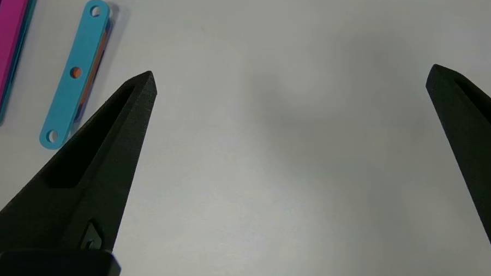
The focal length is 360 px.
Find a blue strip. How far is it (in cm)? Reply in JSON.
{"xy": [64, 109], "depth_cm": 26.3}
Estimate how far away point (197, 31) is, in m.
0.277
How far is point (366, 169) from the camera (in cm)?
24.7
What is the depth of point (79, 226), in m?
0.072
